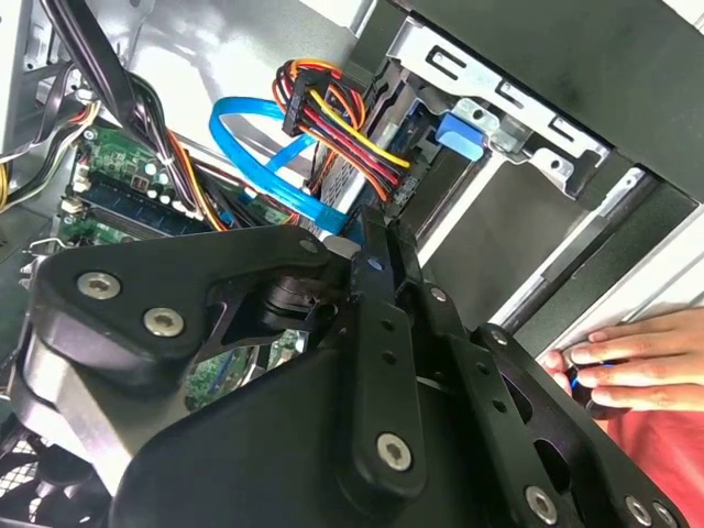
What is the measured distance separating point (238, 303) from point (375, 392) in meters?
0.041

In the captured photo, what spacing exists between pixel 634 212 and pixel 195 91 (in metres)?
0.268

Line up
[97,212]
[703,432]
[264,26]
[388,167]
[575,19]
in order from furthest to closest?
[703,432]
[97,212]
[264,26]
[388,167]
[575,19]

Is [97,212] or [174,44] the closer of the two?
[174,44]

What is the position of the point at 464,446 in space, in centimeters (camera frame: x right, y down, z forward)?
(2.1, 3.4, 8.1)

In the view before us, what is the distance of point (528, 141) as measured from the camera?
0.155 metres

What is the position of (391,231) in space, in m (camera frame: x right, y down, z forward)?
(0.015, -0.011, 0.159)

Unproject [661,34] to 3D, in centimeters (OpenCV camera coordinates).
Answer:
(8.9, -6.4, 12.3)

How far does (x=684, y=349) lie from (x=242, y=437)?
1.444ft

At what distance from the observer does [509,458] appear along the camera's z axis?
0.238 feet

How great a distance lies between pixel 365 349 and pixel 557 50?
0.344 ft

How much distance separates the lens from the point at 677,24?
12.2 cm

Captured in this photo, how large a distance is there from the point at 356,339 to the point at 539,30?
10.2 cm

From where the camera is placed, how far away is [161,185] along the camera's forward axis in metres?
0.309

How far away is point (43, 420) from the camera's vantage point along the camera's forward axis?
0.076 metres

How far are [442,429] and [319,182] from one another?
0.620 ft

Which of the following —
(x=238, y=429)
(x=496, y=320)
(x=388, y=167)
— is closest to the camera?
(x=238, y=429)

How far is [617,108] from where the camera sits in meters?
0.134

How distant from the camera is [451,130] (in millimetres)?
149

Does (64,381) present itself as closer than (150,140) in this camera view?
Yes

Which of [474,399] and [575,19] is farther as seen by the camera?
[575,19]

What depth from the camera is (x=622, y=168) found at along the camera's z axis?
14.9cm

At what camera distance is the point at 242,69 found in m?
0.287
